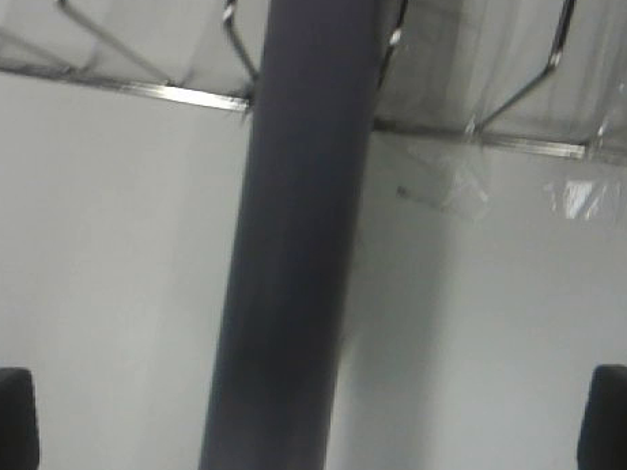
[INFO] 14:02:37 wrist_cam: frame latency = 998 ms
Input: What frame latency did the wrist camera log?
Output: 998 ms
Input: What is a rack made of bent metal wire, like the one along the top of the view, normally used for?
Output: It is normally used to hold or store items.
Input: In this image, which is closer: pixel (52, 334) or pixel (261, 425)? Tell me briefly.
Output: Looks like pixel (261, 425).
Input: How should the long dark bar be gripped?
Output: Around its sides, with a steady grip.
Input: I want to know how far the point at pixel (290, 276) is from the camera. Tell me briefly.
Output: Around 6.2 inches.
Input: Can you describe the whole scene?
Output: A long, dark grey bar runs from the top to the bottom of the view in front of a pale, smooth surface. Shiny bent metal wires cross the top, and small clear, glossy patches sit on the right. Black gripper fingertips show at the lower left and right edges.
